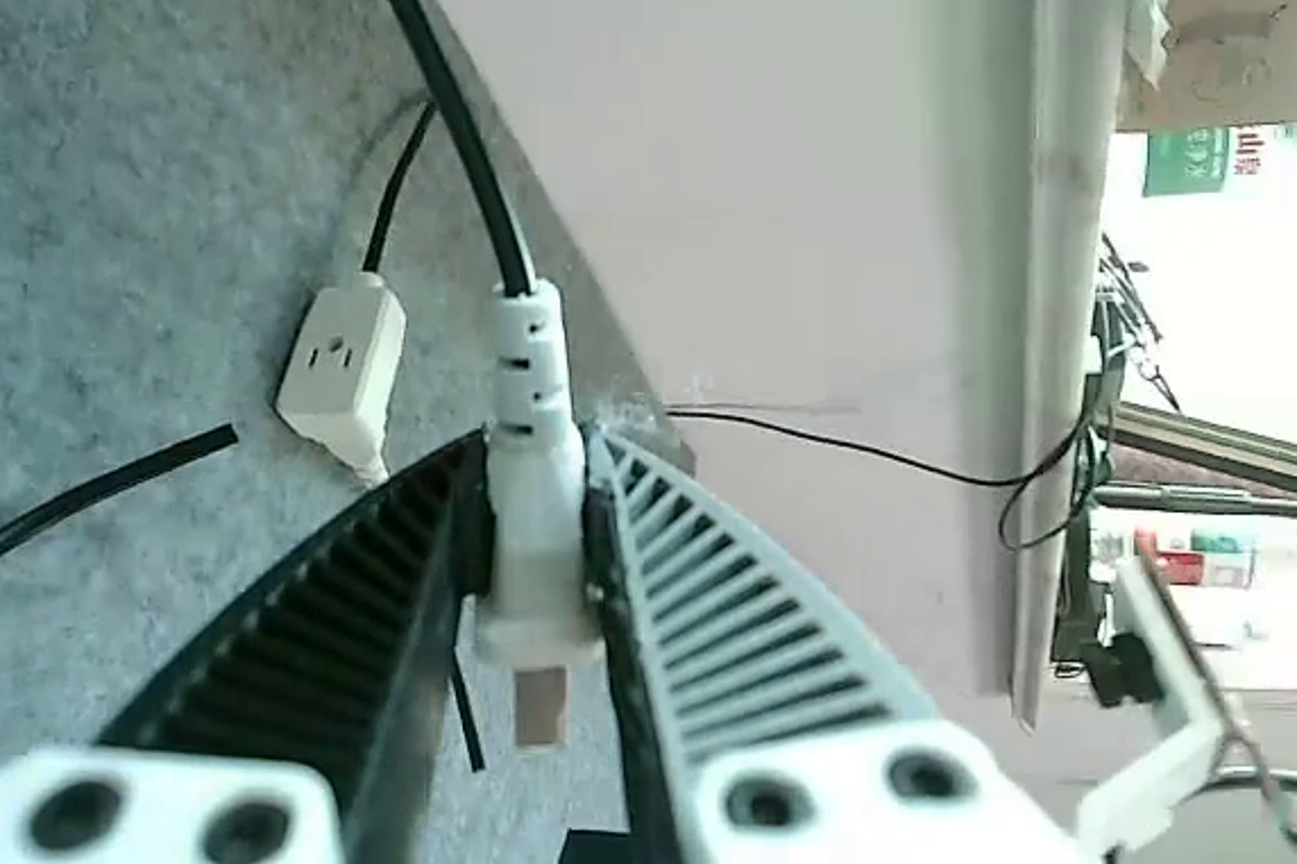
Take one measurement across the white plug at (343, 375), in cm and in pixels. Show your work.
True size ~ 3.2 cm
Endpoints: (286, 368), (392, 381)
Apparent size = sqrt((392 - 286)**2 + (381 - 368)**2) = 107 px
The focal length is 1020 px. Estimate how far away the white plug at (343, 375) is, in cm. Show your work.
Distance = focal length * true size / apparent size = 1020 * 3.2 / 107 = 30.5 cm
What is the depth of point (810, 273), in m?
0.554
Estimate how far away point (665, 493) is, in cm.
11.6
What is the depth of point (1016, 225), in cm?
50.6
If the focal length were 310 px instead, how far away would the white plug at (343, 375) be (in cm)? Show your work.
Distance = focal length * true size / apparent size = 310 * 3.2 / 107 = 9.3 cm
